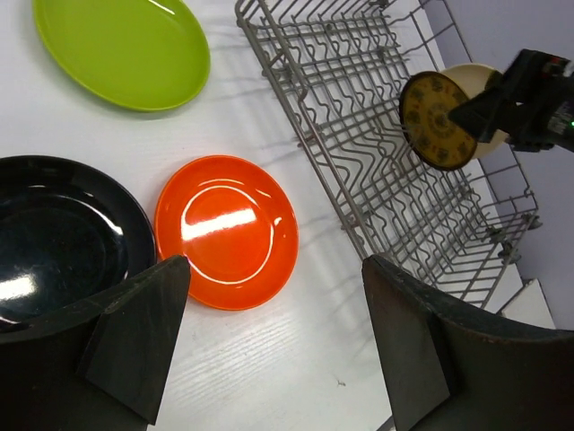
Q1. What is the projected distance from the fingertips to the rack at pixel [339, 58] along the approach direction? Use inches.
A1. 16.7 inches

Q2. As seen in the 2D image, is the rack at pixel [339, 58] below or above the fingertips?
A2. Above

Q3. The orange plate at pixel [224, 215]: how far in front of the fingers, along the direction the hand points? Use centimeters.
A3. 14.1 centimeters

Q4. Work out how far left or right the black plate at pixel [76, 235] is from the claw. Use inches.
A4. Left by 6.2 inches

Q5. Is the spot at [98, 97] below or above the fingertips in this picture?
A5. Above

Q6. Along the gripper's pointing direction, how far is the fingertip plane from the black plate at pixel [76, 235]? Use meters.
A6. 0.078 meters

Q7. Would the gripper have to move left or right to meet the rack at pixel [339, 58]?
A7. Right

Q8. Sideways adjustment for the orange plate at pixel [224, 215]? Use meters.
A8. Left by 0.058 meters

